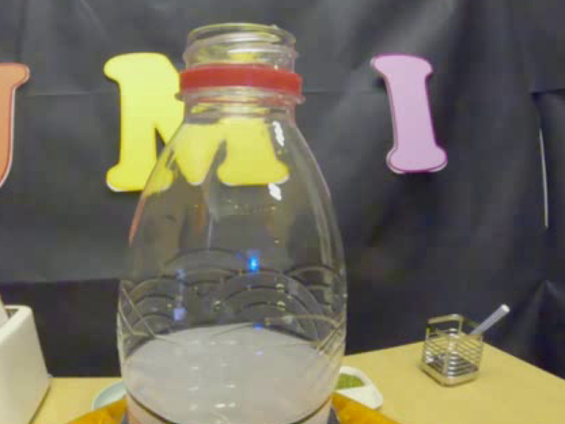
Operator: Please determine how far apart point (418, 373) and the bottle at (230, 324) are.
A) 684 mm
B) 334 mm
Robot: A)
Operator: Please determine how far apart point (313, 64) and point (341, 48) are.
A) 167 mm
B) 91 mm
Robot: B)
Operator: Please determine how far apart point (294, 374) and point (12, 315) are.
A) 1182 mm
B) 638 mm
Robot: B)
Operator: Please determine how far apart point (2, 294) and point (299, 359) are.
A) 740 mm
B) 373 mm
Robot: A)
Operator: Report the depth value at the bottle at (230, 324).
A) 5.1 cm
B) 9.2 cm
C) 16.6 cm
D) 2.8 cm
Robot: B)
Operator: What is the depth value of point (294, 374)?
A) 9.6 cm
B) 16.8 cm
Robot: A)
